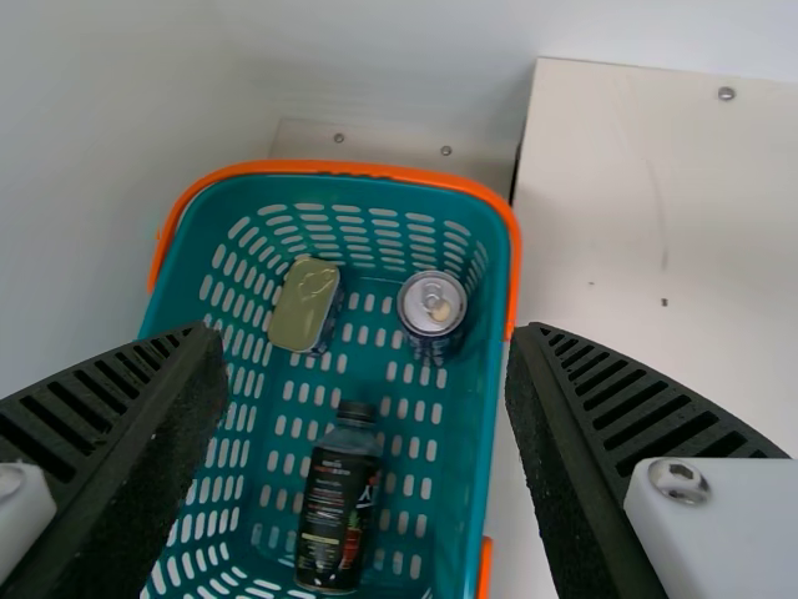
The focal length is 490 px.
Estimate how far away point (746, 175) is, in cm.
40.6
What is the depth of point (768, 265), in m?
0.383
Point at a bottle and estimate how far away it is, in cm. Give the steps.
Location: (337, 506)
Edges: (304, 490), (374, 503)
Size in pixels = √((374 − 304)² + (503 − 490)²) = 71 px
Real size ≈ 6.4 cm
Depth = focal length × real size / size in pixels = 490 × 6.4 / 71 = 44.2 cm
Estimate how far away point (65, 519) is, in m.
0.065
